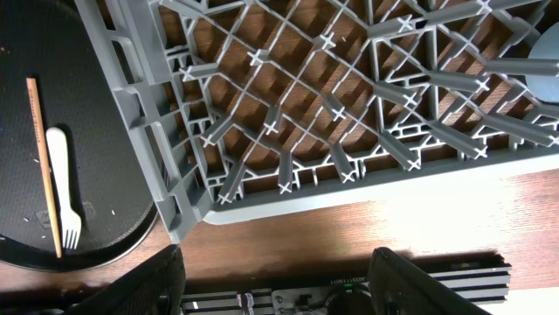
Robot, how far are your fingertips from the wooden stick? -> I'd put it at 0.367 m.
